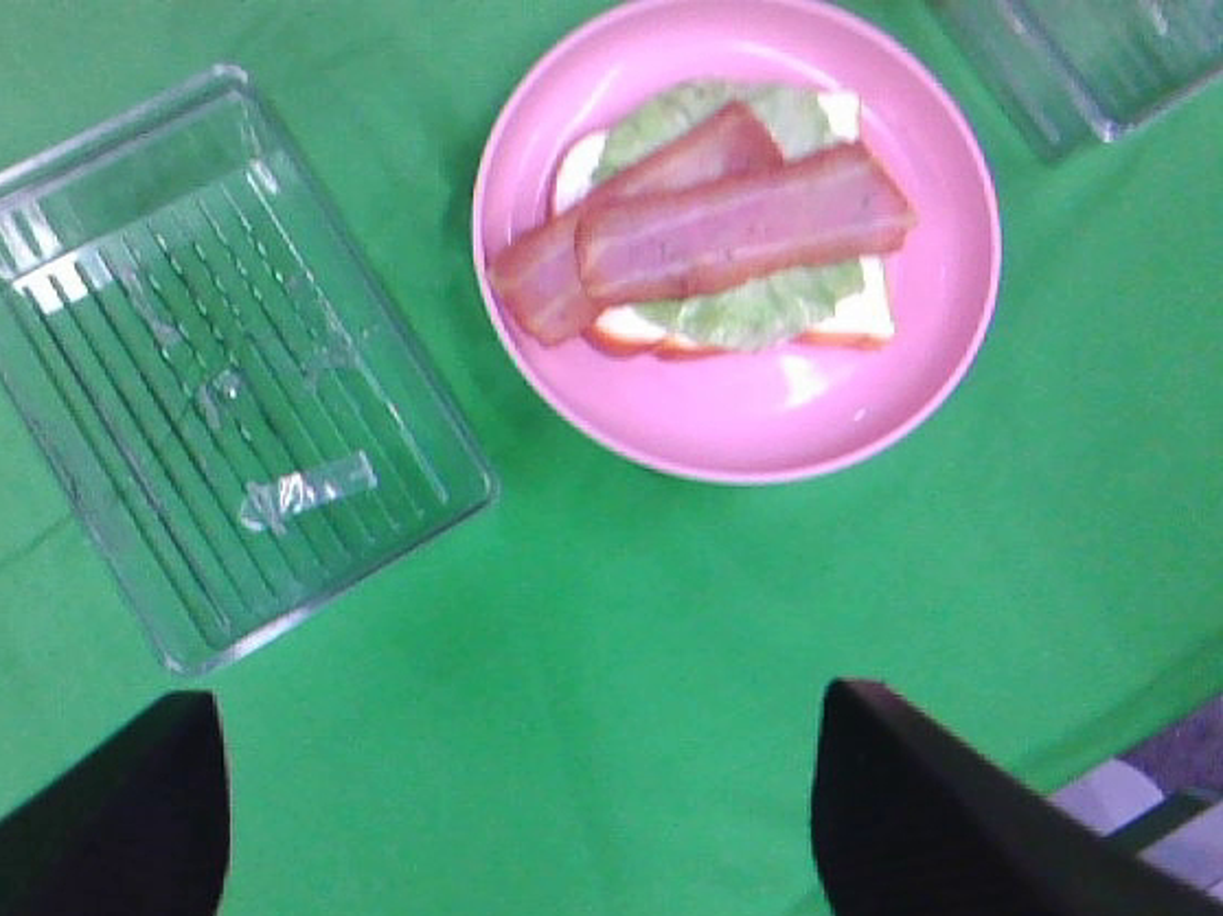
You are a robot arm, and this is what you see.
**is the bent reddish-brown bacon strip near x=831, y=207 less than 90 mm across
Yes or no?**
Yes.

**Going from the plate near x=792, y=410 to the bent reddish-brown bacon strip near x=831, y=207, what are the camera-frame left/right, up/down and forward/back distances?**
Right: 12 mm, up: 80 mm, back: 14 mm.

